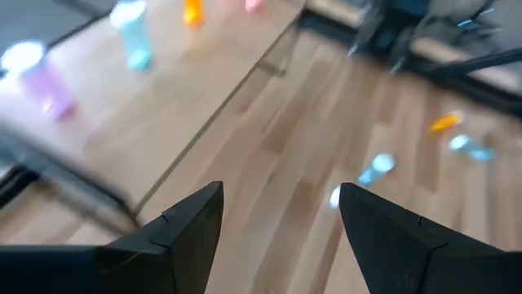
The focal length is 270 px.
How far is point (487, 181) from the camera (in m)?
0.477
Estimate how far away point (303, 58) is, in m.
0.585
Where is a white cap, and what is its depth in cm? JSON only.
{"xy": [22, 56], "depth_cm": 19.6}
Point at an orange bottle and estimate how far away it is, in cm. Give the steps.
Pixel: (453, 118)
Opposite edges: (431, 128), (462, 115)
Apparent size = sqrt((462 - 431)**2 + (128 - 115)**2) = 34 px
Actual size ~ 6.5 cm
Depth = focal length * actual size / apparent size = 270 * 6.5 / 34 = 51.6 cm
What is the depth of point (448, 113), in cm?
56.5
